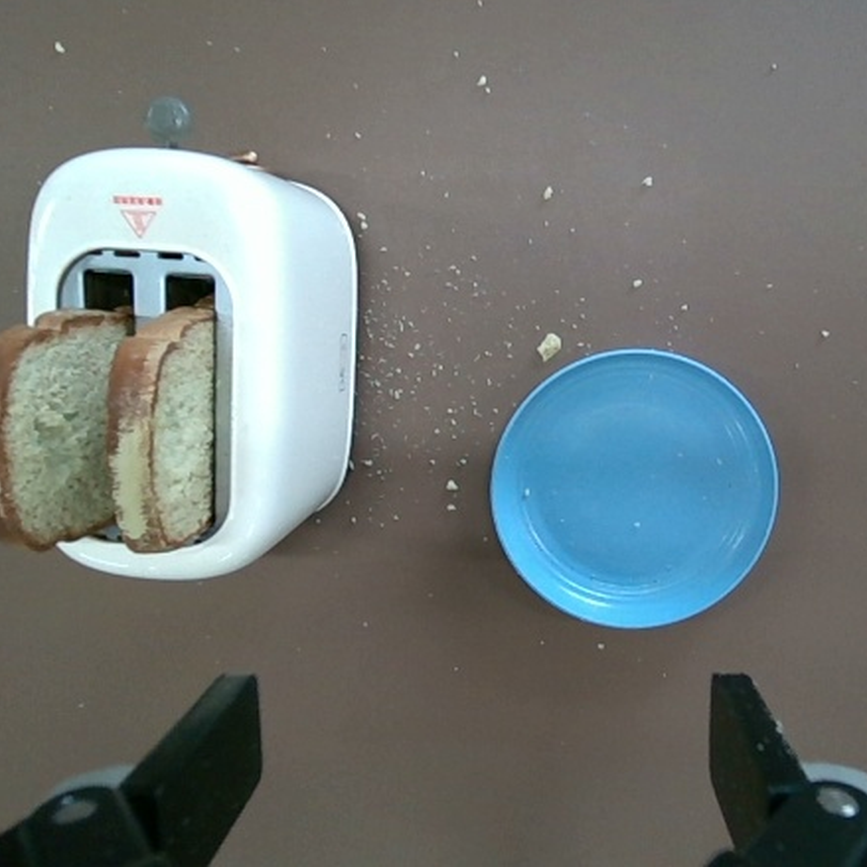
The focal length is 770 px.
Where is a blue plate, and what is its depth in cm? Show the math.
Location: (636, 476)
Endpoints: (492, 488), (777, 488)
Apparent span = 777 − 492 = 285 px
Physical span ≈ 19.6 cm
Distance = focal length × physical span / apparent span = 770 × 19.6 / 285 = 53.0 cm
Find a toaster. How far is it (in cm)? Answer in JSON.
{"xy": [145, 230], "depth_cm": 36.9}
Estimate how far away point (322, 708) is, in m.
0.577
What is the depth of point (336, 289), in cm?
46.6
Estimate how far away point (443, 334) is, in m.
0.536
